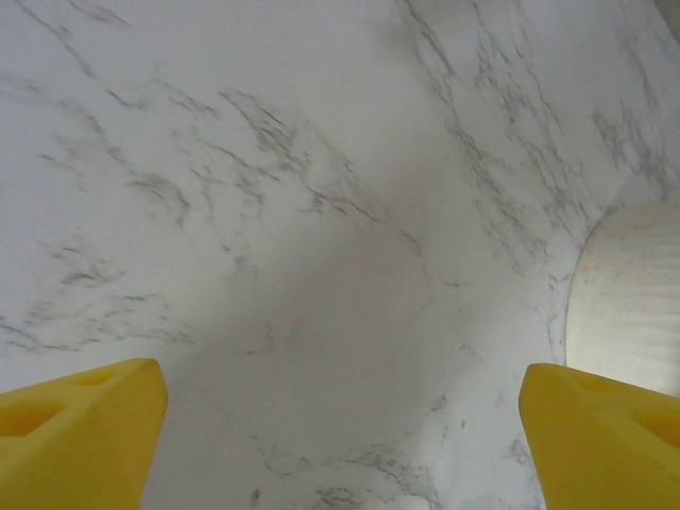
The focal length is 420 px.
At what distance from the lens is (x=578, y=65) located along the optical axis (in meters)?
0.33

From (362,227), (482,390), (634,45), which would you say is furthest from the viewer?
(634,45)

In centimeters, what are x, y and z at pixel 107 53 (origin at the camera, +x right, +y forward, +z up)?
(-8.7, 15.5, 7.5)

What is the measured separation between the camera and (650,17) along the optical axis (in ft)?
1.32

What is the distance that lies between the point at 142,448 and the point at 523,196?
0.28 meters

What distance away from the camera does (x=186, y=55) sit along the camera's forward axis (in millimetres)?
170

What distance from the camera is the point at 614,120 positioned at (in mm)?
363

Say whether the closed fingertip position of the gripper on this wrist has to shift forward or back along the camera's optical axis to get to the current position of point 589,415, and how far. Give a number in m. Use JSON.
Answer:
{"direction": "back", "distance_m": 0.025}

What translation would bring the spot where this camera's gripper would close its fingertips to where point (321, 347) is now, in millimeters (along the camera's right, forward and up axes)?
(-9, 108, -17)

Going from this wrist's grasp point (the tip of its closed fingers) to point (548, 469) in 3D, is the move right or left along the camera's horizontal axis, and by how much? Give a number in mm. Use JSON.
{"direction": "right", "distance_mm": 42}

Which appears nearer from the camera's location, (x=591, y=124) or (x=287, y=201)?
(x=287, y=201)

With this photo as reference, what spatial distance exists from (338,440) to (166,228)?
0.13 meters

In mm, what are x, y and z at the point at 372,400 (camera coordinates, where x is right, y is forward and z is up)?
(18, 219, -78)

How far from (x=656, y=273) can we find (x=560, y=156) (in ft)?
0.35

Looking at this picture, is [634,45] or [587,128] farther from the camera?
[634,45]

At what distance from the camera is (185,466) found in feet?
0.55

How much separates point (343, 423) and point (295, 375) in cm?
3.9

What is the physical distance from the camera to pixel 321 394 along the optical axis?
0.666ft

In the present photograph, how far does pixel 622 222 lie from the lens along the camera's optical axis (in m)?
0.33

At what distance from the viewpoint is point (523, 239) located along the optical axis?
29.0cm

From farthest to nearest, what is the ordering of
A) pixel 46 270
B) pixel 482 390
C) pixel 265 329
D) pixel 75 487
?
pixel 482 390 > pixel 265 329 > pixel 46 270 > pixel 75 487

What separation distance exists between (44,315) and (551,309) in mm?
311

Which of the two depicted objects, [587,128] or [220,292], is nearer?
[220,292]

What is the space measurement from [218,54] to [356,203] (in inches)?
3.66

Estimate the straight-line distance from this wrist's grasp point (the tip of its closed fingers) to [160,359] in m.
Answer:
0.10

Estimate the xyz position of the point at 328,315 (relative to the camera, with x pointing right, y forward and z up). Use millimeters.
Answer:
(-5, 206, -31)

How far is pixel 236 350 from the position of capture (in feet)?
0.59
